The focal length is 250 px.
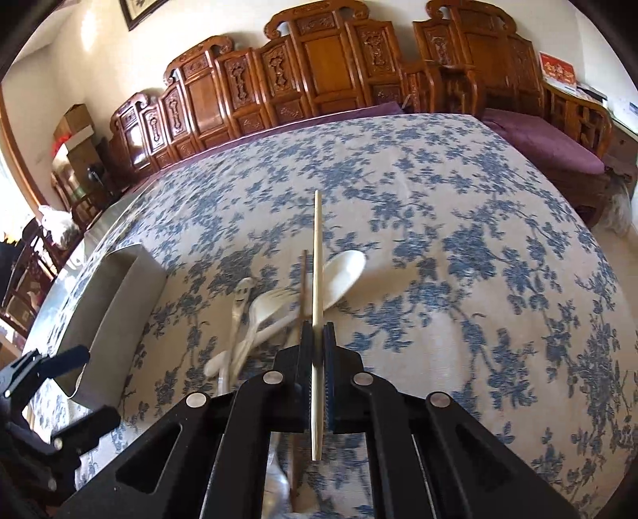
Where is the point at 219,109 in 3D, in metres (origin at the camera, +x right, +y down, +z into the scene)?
(-0.552, -0.843, 1.107)

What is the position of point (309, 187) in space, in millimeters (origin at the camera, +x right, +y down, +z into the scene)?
(-13, -98, 325)

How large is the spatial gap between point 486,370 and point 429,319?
0.188 feet

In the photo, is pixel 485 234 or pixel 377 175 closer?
pixel 485 234

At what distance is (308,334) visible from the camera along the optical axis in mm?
108

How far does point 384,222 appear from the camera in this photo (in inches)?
9.49

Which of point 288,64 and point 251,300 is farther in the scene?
point 288,64

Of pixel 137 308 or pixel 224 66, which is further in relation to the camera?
pixel 224 66

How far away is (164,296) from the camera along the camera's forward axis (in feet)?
0.82

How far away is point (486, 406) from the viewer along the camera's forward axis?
0.345 feet

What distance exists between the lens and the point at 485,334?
138 millimetres

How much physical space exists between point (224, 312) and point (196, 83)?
1.48 m

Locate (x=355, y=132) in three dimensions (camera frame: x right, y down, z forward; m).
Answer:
(0.074, -0.256, 0.449)

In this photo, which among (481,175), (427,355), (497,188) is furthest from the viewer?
(481,175)

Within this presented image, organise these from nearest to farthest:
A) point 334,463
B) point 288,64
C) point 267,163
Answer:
point 334,463 → point 267,163 → point 288,64

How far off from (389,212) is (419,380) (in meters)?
0.17

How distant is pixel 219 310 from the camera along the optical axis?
0.21 m

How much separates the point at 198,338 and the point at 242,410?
0.17 meters

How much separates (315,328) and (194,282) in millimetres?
192

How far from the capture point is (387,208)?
0.839ft

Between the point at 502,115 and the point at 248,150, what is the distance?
40.47 inches

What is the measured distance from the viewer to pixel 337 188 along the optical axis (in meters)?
0.30

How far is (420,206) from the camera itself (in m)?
0.24
